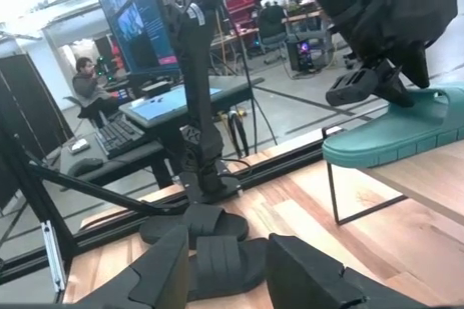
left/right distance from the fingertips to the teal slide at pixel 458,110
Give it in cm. I'd say 30.7 cm to the right.
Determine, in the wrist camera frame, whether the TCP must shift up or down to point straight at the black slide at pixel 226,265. Go down to aim at the black slide at pixel 226,265.
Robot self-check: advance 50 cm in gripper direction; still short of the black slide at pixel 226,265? No.
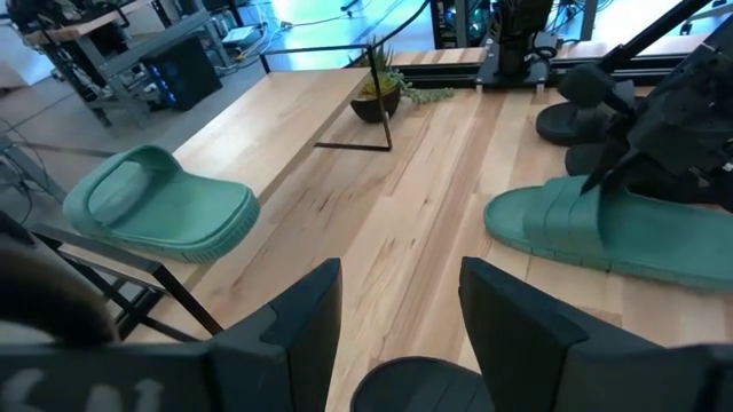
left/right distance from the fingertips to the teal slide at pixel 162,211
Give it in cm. I'd say 20.7 cm to the left.
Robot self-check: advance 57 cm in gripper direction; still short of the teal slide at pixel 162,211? No.
